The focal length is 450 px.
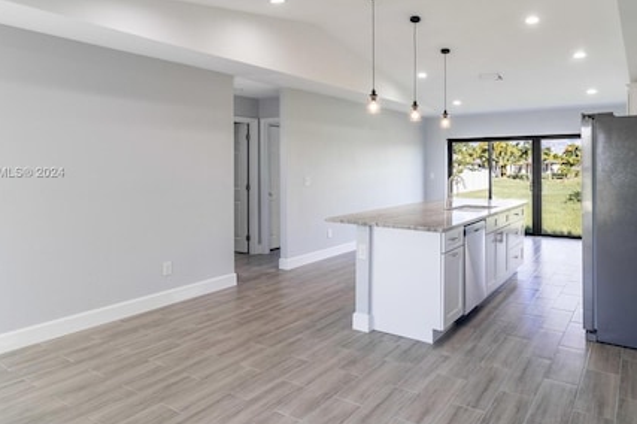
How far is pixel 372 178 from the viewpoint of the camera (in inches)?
303

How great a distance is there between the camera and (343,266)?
6.25 metres

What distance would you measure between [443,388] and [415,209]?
81.8 inches

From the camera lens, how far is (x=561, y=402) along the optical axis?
8.64 feet

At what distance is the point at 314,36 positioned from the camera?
17.2ft

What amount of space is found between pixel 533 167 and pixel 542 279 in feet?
12.6

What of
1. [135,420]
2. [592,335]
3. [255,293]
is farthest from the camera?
[255,293]

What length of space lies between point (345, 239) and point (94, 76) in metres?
4.30

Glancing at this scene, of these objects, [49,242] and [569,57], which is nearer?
[49,242]

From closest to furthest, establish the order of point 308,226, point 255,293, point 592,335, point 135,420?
1. point 135,420
2. point 592,335
3. point 255,293
4. point 308,226

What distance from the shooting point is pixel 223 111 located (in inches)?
198

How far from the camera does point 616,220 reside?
10.8 feet

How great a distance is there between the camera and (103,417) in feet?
8.83

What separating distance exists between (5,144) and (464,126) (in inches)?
308

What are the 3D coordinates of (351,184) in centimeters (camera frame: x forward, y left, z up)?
(720, -55, 46)

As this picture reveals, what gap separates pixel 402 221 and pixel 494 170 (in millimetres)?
6095

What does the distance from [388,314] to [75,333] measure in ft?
8.56

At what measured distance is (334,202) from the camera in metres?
6.87

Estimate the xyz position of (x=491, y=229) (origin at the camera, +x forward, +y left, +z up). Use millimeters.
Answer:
(4399, -1742, -164)

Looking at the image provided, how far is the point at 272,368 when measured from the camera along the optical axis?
3.21m

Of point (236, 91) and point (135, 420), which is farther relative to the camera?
point (236, 91)

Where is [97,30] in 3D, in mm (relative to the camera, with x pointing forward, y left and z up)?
(3460, 1681, 1399)

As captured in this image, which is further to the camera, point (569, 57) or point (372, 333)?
point (569, 57)
